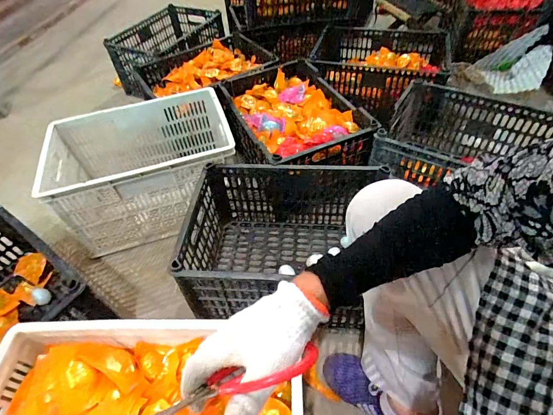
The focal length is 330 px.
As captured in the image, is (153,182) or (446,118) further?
(446,118)

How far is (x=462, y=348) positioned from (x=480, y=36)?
4.465 feet

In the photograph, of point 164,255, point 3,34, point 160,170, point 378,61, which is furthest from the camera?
point 3,34

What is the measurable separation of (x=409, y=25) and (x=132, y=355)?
1550mm

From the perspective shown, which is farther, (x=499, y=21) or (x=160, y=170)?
(x=499, y=21)

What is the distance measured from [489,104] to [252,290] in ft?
2.604

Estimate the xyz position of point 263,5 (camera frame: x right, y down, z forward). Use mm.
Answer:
(-54, -808, 1306)

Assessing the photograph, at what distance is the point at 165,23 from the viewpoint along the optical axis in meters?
1.529

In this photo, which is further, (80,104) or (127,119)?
(80,104)

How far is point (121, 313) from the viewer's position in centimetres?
81.6

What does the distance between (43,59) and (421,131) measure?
2081 mm

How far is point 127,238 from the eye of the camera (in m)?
0.930

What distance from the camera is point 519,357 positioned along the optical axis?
35.1 centimetres

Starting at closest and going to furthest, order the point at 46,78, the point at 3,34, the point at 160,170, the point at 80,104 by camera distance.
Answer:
the point at 160,170 < the point at 80,104 < the point at 3,34 < the point at 46,78

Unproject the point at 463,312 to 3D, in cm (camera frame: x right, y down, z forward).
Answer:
(21.9, 12.2, 38.8)

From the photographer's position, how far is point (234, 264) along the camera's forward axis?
0.865 metres

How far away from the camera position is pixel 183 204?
902 mm

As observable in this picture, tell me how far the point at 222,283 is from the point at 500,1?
1.545 metres

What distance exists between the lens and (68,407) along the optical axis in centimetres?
47.5

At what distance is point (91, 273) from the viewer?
891 mm

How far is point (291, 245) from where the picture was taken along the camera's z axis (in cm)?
89.7

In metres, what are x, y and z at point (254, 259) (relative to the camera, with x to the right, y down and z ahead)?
(-0.059, 0.138, 0.879)

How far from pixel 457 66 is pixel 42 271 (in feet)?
4.379
